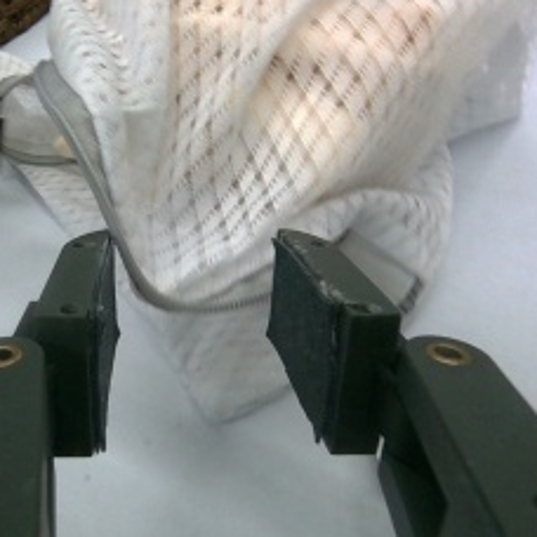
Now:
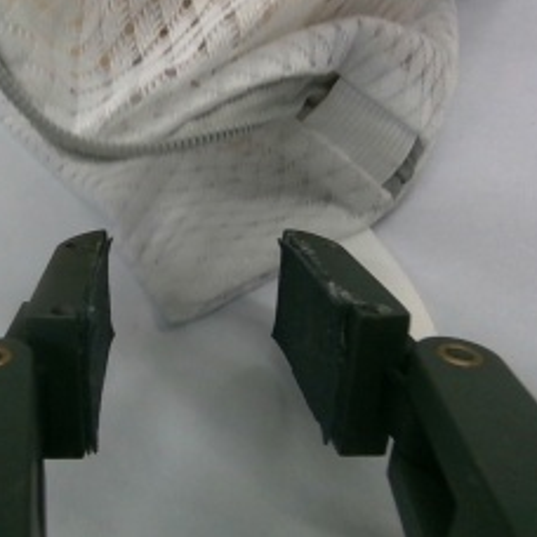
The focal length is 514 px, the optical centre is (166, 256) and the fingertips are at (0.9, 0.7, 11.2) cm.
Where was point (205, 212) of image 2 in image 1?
[240, 328]
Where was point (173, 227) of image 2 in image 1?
[213, 339]
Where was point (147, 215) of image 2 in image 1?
[191, 328]
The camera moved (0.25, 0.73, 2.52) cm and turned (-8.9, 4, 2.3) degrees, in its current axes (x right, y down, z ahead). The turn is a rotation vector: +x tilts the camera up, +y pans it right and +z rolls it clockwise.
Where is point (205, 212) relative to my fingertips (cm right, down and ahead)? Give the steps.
Match in image 1: (240, 328)
Lens distortion: small
With the camera's turn undone = (240, 328) rotated by (8.9, -4, -2.3) degrees = (204, 245)
Disparity in y = 245 - 212 = 33 px
Pixels from centre = 245 - 256 = -11 px
Depth = (focal length * move down - pixels from centre * move ahead) / disparity = (514 * 0.73 - (-11) * 2.52) / 33 = (375.22 - (-27.72)) / 33 = 402.94 / 33 = 12.2 cm
Right of the camera = (x - centre x) * depth / focal length = (205 - 166) * 12.2 / 514 = 0.9 cm
Down from the camera = (y - centre y) * depth / focal length = (212 - 256) * 12.2 / 514 = -1.0 cm
From the fingertips = (right, down, depth) - fingertips = (0.9, -1.0, 12.2) - (0.9, 0.7, 11.2) = (0.0, -1.7, 1.0) cm
Between the fingers? maybe
